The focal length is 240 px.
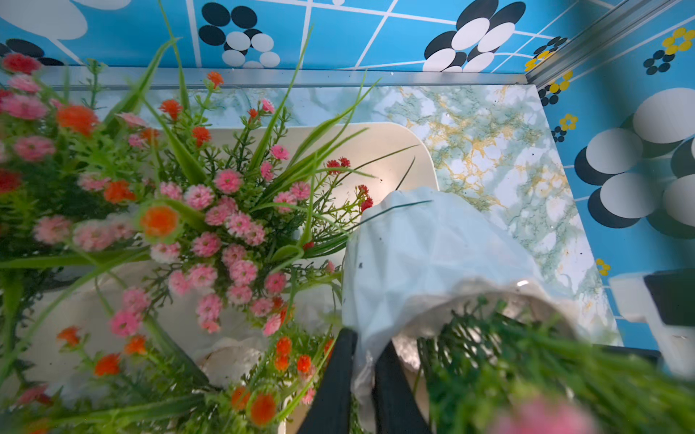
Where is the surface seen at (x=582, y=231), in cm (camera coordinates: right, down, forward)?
(42.8, 5.0, 46.7)

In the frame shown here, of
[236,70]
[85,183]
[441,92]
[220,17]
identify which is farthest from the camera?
[441,92]

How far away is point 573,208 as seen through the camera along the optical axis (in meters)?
0.472

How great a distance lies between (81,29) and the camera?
8.75 inches

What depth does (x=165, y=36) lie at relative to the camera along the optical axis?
24.6 centimetres

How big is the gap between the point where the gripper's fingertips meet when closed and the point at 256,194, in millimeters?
81

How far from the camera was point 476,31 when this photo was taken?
14.37 inches

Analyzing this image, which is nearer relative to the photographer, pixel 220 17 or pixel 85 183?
pixel 85 183

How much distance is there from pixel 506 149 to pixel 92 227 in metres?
0.511

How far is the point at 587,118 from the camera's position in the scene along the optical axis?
19.05 inches

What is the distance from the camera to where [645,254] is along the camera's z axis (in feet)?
1.445

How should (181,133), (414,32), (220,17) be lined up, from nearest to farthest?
(181,133), (220,17), (414,32)

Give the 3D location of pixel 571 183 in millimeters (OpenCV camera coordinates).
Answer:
(459, -41, 525)

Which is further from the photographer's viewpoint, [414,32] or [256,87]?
[414,32]

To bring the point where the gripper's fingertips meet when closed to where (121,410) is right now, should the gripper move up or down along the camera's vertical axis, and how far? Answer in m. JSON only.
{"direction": "down", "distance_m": 0.028}

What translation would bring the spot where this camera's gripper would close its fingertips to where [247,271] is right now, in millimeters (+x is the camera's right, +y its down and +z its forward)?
(-51, -22, 15)

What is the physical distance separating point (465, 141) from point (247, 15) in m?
0.339

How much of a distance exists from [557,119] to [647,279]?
48.1 centimetres

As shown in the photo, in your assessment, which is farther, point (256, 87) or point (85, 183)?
point (256, 87)

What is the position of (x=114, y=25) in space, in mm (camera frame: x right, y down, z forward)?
(-228, -155, 225)

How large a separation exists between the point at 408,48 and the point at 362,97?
0.119m

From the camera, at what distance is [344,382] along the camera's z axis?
0.068 m

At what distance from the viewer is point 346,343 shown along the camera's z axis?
82 mm

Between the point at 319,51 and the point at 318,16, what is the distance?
4.7 cm

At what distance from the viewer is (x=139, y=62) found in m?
0.261

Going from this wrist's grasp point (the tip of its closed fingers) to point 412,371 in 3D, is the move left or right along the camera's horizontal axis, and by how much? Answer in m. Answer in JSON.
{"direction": "right", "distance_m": 0.020}

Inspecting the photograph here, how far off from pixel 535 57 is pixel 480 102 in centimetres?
16.1
